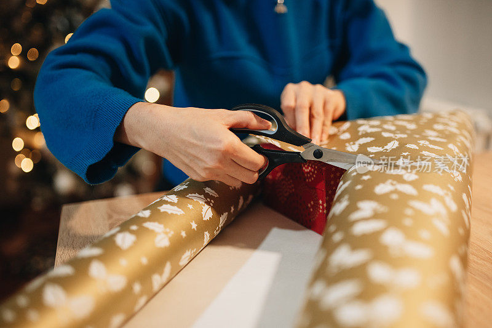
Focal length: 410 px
Q1. How wide do my fingers need to spread to hold the scissors?
A1. 7.0cm.

Q2. I'd like the real length of the sweater cuff seen at [104, 141], please.
A2. 12.3cm.

Q3. How much distance separates the camera from the metal scissor blade seen at [327, 155]?
A3. 46.8cm.

